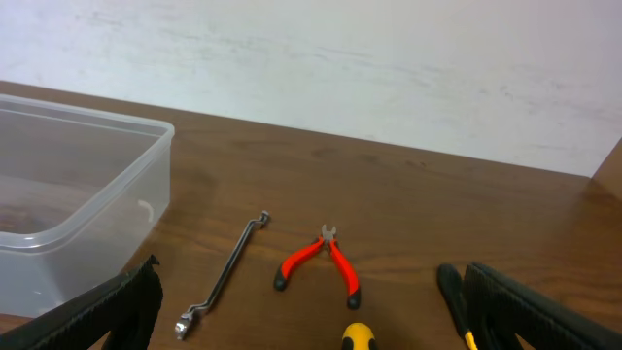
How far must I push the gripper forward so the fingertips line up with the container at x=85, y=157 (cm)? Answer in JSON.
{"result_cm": 25.5}
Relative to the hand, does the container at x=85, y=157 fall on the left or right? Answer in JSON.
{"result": "left"}
